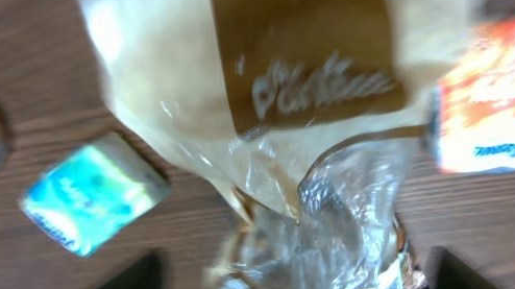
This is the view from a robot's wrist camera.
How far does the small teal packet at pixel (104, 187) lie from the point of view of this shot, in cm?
Seen from the camera, the small teal packet at pixel (104, 187) lies at a depth of 19.1 centimetres.
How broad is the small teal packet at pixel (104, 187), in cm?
Measured across, the small teal packet at pixel (104, 187) comes to 5.2 centimetres.
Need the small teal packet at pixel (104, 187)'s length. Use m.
The true length of the small teal packet at pixel (104, 187), not its pixel size, is 0.075 metres.
